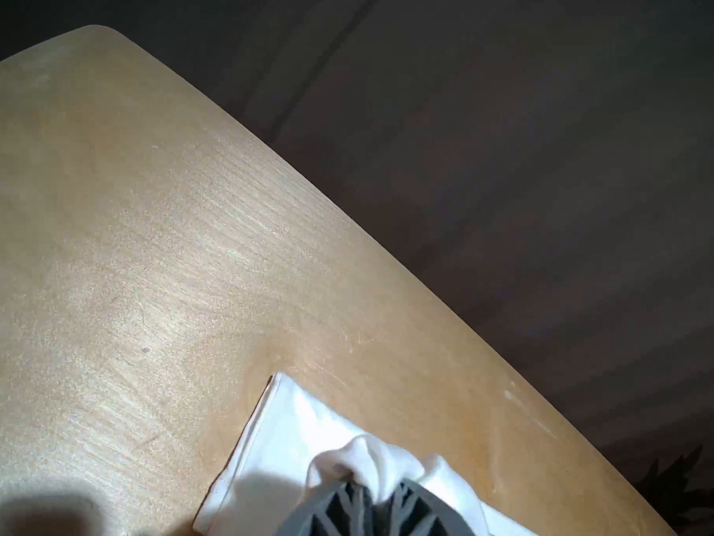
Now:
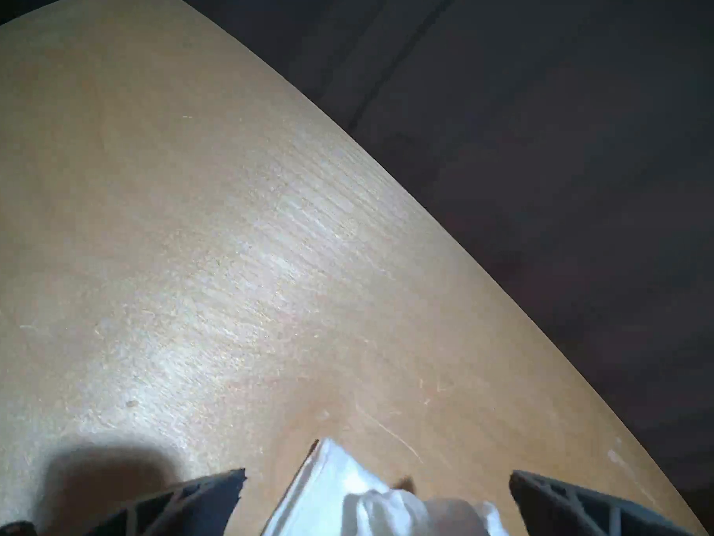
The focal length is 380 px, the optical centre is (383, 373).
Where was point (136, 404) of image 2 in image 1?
[148, 350]
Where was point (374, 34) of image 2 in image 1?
[292, 48]
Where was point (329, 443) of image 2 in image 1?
[281, 375]
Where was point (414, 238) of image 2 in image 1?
[334, 232]
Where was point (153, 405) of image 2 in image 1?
[160, 350]
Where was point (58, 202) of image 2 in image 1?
[73, 213]
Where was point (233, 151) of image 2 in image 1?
[192, 172]
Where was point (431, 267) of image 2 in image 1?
[348, 253]
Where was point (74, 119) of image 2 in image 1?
[72, 151]
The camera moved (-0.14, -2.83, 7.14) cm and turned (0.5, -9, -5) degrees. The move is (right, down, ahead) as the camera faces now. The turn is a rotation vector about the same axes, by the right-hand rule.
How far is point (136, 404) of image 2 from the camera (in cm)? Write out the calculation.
Match in image 1: (148, 350)
Lens distortion: too large to triangulate
Estimated depth ≈ 11.9 cm
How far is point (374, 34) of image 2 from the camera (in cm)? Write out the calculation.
Match in image 1: (292, 48)
Lens distortion: too large to triangulate
Estimated depth ≈ 57.9 cm
